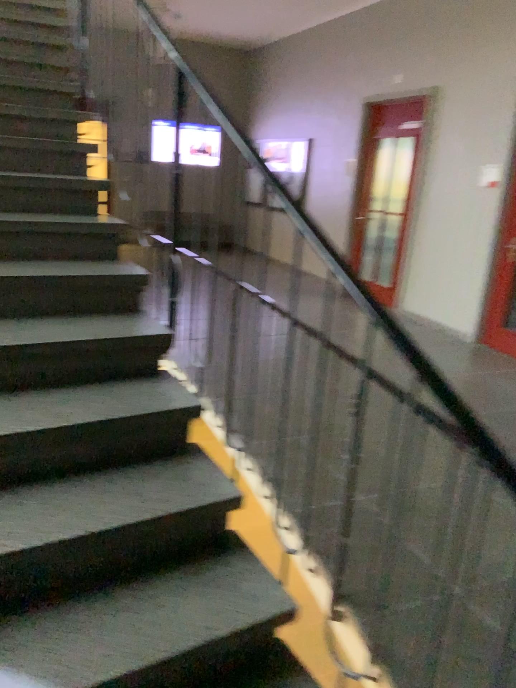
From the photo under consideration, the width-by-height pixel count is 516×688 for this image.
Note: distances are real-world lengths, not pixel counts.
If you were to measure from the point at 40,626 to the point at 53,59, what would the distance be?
10.5 feet

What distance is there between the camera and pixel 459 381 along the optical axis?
4.39 meters

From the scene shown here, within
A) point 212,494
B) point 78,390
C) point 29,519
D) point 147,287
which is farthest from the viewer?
point 147,287

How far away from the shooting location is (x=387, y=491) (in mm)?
2818

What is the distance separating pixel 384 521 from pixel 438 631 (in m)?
0.68

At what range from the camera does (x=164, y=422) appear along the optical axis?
70.9 inches

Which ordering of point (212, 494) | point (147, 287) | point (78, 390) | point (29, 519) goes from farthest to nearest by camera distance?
point (147, 287), point (78, 390), point (212, 494), point (29, 519)

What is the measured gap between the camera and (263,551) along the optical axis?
5.24 ft

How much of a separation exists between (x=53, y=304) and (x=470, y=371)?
3.46m

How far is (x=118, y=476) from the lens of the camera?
170 centimetres

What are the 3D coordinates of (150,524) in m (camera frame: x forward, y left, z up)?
(1.51, 0.28, -0.50)

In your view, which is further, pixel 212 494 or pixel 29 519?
pixel 212 494

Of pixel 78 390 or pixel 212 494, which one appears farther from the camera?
pixel 78 390

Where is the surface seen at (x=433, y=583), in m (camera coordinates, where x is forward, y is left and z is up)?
(2.17, -0.67, -0.94)

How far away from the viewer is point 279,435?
10.5 ft

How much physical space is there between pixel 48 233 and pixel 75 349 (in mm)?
666

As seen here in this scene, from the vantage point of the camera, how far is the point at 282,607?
4.71ft

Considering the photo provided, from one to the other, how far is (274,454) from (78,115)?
2.11 metres

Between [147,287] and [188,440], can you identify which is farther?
[147,287]

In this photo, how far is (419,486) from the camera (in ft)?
9.32

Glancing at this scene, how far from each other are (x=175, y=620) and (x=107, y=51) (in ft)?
9.02

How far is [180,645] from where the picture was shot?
4.24 feet

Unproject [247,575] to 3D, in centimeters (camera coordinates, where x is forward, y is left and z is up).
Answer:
(153, 3, -64)
